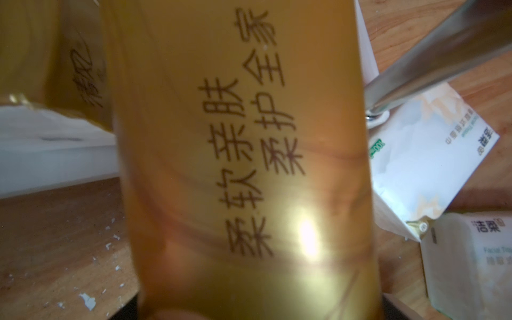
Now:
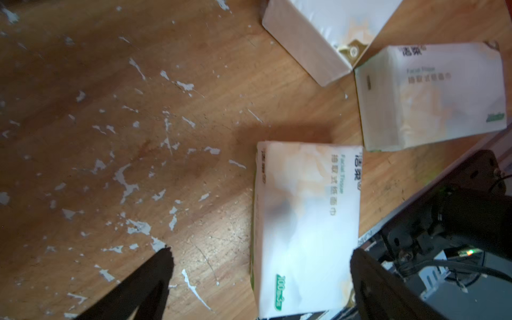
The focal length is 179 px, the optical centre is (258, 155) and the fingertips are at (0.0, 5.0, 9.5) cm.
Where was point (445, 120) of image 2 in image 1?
out of view
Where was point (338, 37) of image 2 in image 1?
[407, 212]
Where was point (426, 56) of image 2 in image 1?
[505, 233]
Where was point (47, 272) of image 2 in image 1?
out of view
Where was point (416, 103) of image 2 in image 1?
[498, 288]
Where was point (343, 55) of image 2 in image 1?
[411, 227]
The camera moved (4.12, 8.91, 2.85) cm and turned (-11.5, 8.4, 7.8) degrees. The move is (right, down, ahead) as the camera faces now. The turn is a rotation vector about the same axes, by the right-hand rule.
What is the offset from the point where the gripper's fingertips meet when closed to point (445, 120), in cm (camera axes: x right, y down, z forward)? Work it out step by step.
Match in image 1: out of view, so can't triangulate
Depth by eye ≈ 17.4 cm
Right of the camera ≈ 18.2 cm
Down from the camera ≈ -3.2 cm
Offset = (right, down, depth) - fingertips = (18.2, -3.2, 17.4) - (0.0, 5.0, 9.5) = (18.2, -8.2, 7.9) cm
Between the fingers? no
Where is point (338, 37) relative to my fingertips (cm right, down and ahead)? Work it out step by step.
Match in image 1: (407, 212)
Lens distortion: small, but non-square pixels can throw off triangulation
Depth by eye ≈ 15.0 cm
Right of the camera ≈ 6.7 cm
Down from the camera ≈ -9.2 cm
Offset = (right, down, depth) - fingertips = (6.7, -9.2, 15.0) - (0.0, 5.0, 9.5) = (6.7, -14.2, 5.5) cm
Between the fingers? no
